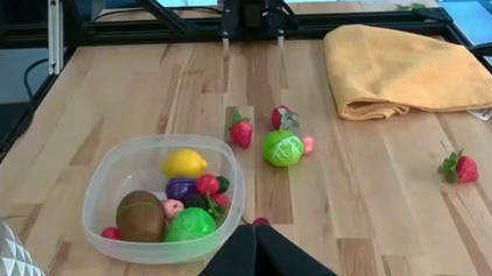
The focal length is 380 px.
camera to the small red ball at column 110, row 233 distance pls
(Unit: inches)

15.9 in

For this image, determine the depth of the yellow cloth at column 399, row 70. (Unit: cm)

56.6 cm

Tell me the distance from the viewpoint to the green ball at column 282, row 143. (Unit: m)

0.466 m

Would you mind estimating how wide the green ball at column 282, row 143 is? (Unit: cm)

4.9 cm

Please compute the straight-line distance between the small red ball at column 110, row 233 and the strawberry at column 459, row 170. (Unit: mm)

406 mm

